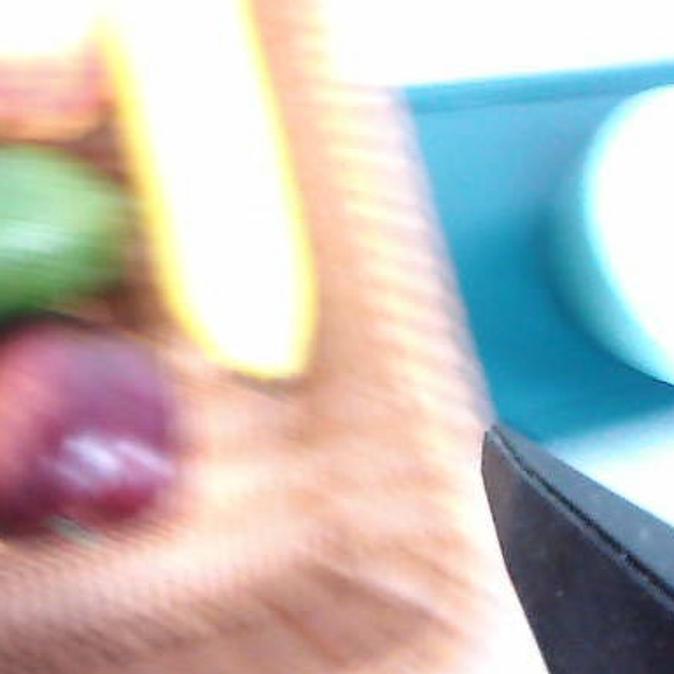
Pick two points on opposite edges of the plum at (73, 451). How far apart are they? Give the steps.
True size: about 5.5 cm
Endpoints: (56, 323), (84, 524)
Size in the image = sqrt((84 - 56)^2 + (524 - 323)^2) = 203 px
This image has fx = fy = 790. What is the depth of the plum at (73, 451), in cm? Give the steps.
Depth = focal length * true size / size in the image = 790 * 5.5 / 203 = 21.4 cm
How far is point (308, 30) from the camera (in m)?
0.272
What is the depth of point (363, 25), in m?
0.345
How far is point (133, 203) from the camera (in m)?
0.267
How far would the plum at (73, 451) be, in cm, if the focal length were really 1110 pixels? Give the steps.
Depth = focal length * true size / size in the image = 1110 * 5.5 / 203 = 30.1 cm
